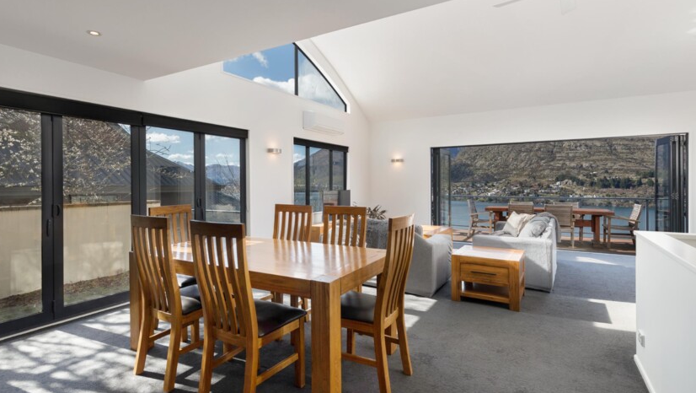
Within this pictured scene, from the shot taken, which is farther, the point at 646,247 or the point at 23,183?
the point at 23,183

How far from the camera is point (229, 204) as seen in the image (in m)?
5.13

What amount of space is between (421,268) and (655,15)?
423cm

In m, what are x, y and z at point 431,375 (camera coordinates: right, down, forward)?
(0.53, 1.14, 2.48)

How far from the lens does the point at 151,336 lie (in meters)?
2.57

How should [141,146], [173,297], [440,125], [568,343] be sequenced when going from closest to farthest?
[173,297], [568,343], [141,146], [440,125]

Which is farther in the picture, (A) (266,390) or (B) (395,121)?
(B) (395,121)

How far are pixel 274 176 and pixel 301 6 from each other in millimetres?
3526

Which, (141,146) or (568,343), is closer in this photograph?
(568,343)

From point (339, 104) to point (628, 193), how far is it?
322 inches

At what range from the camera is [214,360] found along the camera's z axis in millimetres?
2152

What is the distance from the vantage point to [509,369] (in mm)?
2577

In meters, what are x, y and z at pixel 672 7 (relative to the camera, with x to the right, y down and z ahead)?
(3.81, -2.23, 4.58)

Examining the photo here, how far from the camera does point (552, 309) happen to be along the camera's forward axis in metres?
3.79

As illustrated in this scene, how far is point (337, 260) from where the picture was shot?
8.06ft

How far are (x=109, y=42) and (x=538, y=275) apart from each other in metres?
4.75

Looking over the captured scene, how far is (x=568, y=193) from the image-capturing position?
35.9 feet

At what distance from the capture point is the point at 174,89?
167 inches

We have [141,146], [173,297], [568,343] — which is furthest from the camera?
[141,146]

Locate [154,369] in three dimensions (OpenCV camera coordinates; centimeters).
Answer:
(-129, 115, 250)

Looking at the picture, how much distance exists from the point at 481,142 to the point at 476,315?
15.0 ft

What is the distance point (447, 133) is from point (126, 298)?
620cm

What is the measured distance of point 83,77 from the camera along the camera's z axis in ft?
11.2
